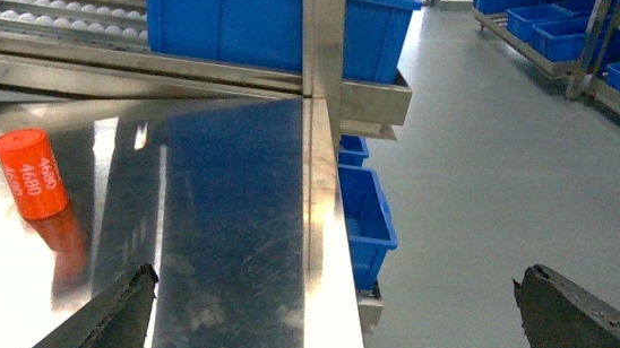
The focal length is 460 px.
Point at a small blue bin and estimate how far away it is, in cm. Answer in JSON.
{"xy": [364, 217], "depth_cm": 131.4}
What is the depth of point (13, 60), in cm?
75.0
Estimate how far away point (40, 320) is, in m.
0.352
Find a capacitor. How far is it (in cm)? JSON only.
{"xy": [31, 176], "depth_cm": 44.3}
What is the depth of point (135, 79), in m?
0.758
